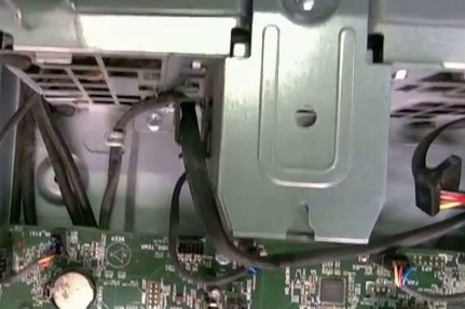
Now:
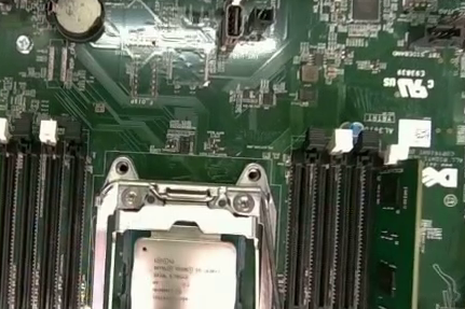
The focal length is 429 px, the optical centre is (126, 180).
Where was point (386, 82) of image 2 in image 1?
out of view
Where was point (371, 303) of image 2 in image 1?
out of view
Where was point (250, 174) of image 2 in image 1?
out of view
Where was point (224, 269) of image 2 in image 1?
out of view
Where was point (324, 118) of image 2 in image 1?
out of view
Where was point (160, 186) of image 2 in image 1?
out of view
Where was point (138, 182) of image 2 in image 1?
out of view
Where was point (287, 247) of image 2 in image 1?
out of view
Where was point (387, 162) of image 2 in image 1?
out of view
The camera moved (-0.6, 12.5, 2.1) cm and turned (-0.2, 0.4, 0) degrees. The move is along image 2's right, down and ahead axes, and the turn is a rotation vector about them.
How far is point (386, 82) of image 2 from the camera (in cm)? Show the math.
Match in image 1: out of view, so can't triangulate
Depth by eye ≈ 17.9 cm
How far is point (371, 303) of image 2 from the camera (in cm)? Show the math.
Match in image 1: out of view, so can't triangulate
Depth by eye ≈ 17.0 cm
